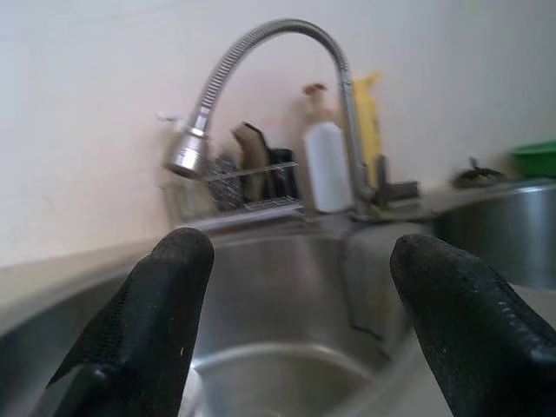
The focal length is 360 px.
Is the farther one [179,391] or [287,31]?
[287,31]

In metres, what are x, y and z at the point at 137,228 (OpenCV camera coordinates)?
(-0.238, 0.031, 0.586)

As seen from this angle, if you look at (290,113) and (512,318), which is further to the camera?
(290,113)

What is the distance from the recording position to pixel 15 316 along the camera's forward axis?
0.359 metres

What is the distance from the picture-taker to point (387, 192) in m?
0.437

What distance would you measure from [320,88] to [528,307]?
49.3cm

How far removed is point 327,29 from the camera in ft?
1.766

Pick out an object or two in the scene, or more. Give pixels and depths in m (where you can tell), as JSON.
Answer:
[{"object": "curved steel faucet", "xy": [250, 39], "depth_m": 0.371}, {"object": "wire rack", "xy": [248, 178]}, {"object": "white soap bottle", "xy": [327, 165], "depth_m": 0.518}]

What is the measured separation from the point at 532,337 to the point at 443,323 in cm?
1.9

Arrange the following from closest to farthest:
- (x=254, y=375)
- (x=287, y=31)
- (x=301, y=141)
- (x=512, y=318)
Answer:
(x=512, y=318) → (x=287, y=31) → (x=254, y=375) → (x=301, y=141)

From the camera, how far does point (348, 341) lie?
0.436 meters

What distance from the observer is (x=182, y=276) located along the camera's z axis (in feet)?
0.250

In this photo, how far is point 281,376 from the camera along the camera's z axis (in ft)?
1.500

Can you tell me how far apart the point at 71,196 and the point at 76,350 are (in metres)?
0.603

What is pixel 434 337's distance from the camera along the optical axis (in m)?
0.080

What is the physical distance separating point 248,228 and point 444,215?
270 millimetres

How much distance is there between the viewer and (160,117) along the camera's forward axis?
55.0 cm

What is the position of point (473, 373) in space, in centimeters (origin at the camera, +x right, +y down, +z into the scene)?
(3.6, 3.0, 6.6)
